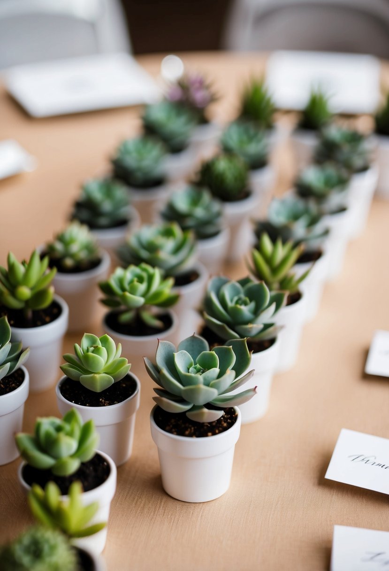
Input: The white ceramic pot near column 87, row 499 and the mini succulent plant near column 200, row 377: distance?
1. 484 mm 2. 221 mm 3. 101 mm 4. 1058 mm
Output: 3
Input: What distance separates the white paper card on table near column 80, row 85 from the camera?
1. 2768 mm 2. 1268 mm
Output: 2
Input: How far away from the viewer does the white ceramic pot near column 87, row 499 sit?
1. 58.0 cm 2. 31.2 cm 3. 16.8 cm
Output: 1
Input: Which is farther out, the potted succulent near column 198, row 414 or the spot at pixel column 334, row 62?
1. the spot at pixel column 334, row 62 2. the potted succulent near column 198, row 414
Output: 1
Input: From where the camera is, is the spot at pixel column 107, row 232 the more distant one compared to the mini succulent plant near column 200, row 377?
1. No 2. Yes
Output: 2
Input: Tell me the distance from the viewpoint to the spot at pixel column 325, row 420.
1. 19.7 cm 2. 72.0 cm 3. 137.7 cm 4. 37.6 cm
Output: 2
